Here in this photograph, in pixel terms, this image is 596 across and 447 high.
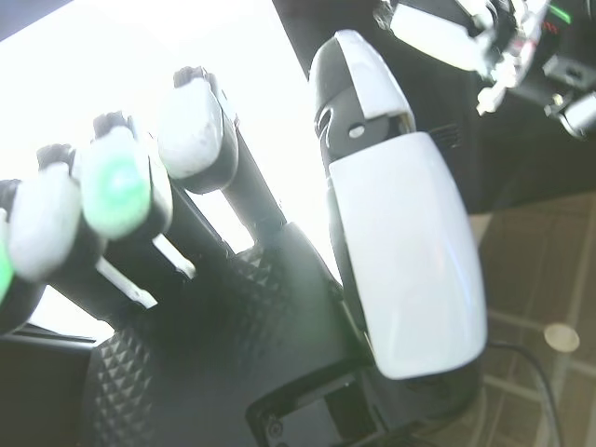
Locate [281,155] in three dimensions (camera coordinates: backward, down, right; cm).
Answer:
(-54.9, -16.8, -5.1)

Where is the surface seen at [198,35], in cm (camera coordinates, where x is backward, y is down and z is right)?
(-38.6, -27.6, -14.3)

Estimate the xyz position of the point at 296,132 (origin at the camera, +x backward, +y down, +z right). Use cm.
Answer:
(-56.0, -21.3, -2.5)

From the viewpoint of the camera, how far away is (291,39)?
0.506 m

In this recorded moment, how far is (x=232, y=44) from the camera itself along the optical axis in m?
0.427

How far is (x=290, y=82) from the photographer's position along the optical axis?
519 mm

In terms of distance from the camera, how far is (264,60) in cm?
47.4

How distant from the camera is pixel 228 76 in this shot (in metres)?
0.438

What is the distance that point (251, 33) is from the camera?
44.5 centimetres

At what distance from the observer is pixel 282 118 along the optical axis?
52.8cm

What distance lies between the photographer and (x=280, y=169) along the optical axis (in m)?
0.556

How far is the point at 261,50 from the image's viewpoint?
18.32 inches
